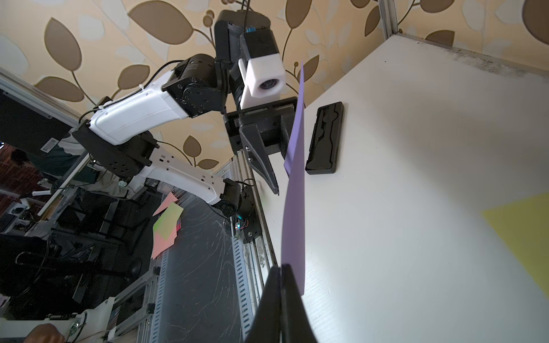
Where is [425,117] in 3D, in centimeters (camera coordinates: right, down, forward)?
(37.1, -11.8, 48.6)

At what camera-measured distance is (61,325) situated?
2.431ft

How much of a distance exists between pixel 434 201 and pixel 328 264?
0.829 feet

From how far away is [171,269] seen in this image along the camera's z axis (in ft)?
2.507

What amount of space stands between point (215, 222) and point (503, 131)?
82.8 centimetres

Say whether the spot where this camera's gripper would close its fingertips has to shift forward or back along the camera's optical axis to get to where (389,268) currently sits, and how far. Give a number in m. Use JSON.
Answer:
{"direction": "forward", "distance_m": 0.281}

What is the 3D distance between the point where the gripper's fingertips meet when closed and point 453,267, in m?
0.392

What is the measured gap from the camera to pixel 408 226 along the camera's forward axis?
39.2 centimetres

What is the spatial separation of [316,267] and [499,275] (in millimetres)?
305

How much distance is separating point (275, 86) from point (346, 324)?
0.423 metres

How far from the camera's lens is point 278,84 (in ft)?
0.760

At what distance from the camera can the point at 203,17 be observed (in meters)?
0.576

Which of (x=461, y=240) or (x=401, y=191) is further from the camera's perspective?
(x=401, y=191)

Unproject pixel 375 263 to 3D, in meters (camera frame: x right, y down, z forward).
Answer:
(0.197, 0.183, 0.394)

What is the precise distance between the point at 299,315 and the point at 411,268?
0.398 meters

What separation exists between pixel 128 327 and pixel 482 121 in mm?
1222

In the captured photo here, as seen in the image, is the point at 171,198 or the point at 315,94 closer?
the point at 315,94

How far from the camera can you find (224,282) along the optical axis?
588mm

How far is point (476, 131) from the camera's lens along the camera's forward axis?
15.99 inches

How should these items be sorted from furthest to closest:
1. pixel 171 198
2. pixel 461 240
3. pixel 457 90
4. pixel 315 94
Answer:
1. pixel 171 198
2. pixel 315 94
3. pixel 457 90
4. pixel 461 240

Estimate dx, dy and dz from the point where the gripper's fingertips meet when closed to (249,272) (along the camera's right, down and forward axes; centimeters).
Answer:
(-8.6, 23.0, 45.8)

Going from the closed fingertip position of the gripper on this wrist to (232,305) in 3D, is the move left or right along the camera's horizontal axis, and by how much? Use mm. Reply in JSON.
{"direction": "left", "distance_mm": 130}

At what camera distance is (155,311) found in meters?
0.697

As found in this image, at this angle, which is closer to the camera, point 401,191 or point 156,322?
point 401,191

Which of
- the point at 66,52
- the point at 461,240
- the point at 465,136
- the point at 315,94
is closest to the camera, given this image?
the point at 461,240

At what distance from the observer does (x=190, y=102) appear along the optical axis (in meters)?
0.303

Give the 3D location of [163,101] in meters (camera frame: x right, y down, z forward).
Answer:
(-0.181, -0.097, 0.300)
